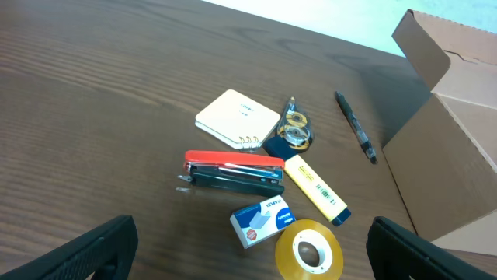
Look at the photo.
- how far do the fingers have to go forward to get to the yellow highlighter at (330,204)
(in inches) Tell me briefly.
- Roughly 5.0 in ahead of the tips.
- Operator question: how far should I jog the arm left/right and up/down to center on the tape roll at (306,230) (inches)? Tell me briefly.
- Shift it 2.0 in right and 3.8 in down.
- How far across, left or right, is the yellow highlighter from the jaws (inches)? Tell me briefly.
- Roughly 3.1 in right for the yellow highlighter.
- From the camera, how far is the tape roll at (306,230) (inches)? Tell me briefly.
- 8.7 in, roughly.
